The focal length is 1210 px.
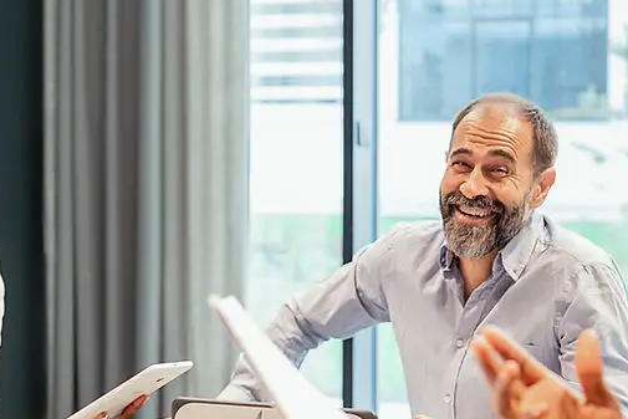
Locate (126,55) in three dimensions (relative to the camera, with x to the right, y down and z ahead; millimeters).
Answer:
(-614, -509, 4095)

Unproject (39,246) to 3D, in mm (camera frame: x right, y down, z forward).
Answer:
(-926, 127, 4238)

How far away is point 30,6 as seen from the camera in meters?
4.21

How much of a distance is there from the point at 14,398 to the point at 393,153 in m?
1.52

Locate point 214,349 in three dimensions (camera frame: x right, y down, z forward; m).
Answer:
(-0.32, 0.46, 3.98)

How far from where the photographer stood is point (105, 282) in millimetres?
4111

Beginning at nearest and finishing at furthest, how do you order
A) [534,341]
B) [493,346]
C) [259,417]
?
[493,346], [259,417], [534,341]

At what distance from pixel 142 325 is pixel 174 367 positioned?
202cm

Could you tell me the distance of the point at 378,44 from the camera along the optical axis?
13.0 feet

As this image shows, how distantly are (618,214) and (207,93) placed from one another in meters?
1.38

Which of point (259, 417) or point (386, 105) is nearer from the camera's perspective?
point (259, 417)

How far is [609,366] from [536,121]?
66 cm

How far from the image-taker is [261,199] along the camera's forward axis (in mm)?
4055

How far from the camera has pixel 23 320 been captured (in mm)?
4230

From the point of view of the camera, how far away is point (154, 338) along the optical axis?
4.03 metres

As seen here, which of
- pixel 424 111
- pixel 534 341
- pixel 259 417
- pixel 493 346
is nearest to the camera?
pixel 493 346

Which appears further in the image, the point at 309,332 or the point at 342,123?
the point at 342,123

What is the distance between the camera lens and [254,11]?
402 centimetres

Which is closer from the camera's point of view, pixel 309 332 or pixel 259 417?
pixel 259 417

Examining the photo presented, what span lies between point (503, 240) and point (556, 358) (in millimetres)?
287

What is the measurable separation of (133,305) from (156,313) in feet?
0.40

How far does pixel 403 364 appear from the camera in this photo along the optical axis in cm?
276

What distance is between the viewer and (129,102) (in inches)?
161
